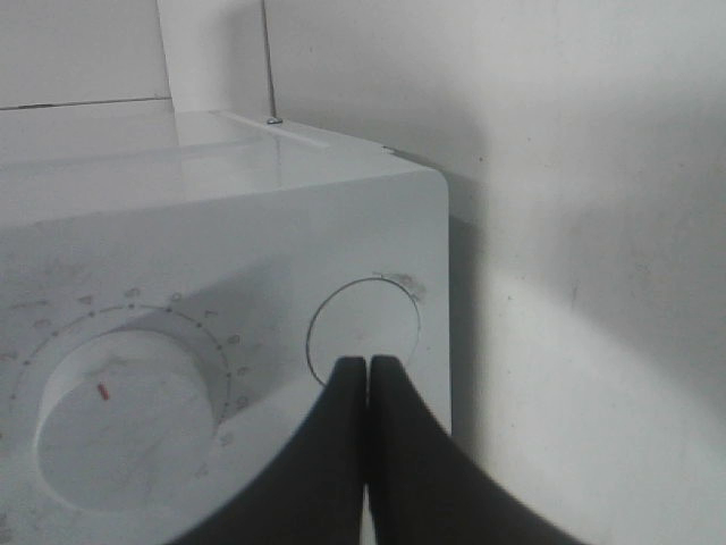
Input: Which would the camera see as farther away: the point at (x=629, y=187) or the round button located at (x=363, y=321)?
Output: That's the round button located at (x=363, y=321).
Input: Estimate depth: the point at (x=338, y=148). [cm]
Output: Its depth is about 21 cm.
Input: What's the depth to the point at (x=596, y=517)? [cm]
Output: That's 15 cm.
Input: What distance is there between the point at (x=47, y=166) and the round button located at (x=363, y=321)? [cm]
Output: Roughly 11 cm in a straight line.
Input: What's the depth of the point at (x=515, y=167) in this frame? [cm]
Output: Somewhere near 16 cm.
